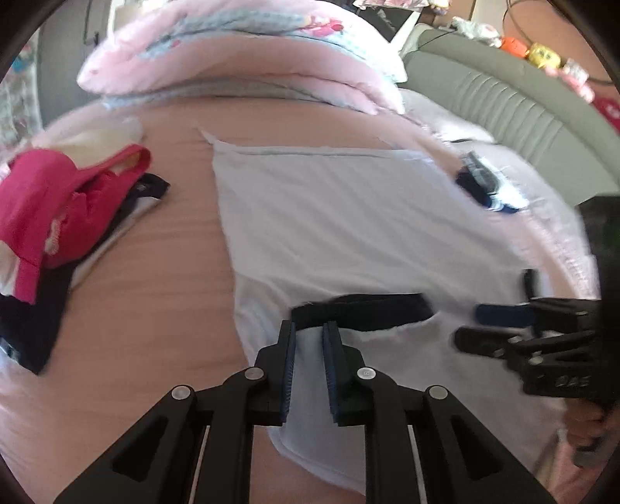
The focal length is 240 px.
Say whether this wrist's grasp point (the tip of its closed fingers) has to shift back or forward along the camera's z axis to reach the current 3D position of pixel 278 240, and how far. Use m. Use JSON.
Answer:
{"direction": "forward", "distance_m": 0.055}

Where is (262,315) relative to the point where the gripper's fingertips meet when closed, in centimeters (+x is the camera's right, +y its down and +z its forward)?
(-2.7, -0.4, 1.0)

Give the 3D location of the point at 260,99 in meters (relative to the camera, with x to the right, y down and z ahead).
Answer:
(-0.120, -0.422, 0.500)

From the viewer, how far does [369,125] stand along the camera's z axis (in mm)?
479

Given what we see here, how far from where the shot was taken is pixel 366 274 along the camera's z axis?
172mm

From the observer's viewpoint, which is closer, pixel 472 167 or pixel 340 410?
pixel 340 410

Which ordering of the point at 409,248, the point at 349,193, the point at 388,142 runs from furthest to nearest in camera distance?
the point at 388,142 → the point at 349,193 → the point at 409,248

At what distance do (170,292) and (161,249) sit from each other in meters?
0.044

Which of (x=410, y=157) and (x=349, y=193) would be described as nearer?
(x=349, y=193)

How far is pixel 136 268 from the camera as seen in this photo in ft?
0.486

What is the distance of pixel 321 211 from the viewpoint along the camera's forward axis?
0.712ft

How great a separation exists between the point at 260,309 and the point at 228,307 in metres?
0.022

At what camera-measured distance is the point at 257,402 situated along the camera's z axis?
6.7 centimetres

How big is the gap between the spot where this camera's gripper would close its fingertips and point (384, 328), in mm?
51

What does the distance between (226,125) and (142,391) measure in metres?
0.403

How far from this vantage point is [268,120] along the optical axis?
38.3 centimetres

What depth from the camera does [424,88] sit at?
87.4 centimetres

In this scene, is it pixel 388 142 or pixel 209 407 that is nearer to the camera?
pixel 209 407

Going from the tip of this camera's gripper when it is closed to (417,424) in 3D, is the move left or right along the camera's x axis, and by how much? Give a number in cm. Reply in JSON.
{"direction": "right", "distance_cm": 3.8}

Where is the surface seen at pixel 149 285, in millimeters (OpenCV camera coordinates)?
(-111, 15, 142)

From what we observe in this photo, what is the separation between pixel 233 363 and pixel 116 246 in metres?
0.144

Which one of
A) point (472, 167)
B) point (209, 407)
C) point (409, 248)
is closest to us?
point (209, 407)

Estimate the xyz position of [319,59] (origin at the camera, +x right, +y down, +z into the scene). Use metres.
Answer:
(0.029, -0.506, 0.429)

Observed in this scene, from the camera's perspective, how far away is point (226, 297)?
0.488ft

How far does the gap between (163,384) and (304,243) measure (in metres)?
0.141

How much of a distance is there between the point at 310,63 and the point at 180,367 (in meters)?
0.644

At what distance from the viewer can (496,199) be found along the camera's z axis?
0.311 meters
